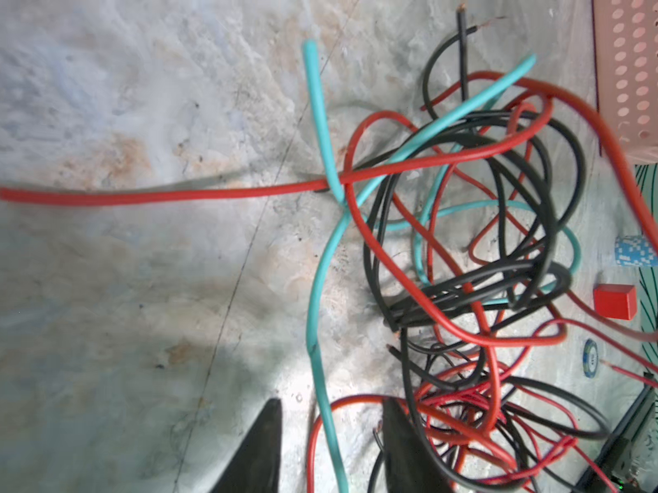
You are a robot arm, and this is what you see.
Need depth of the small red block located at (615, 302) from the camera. 30.9 cm
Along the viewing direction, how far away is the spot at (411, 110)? 16.3 cm
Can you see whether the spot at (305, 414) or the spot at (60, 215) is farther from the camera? The spot at (305, 414)
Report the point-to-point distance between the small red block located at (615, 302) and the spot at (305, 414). 38.5 cm
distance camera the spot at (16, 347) 7.5 cm
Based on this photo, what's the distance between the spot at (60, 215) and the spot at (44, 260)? 1.2 cm
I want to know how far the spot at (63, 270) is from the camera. 8.1 cm
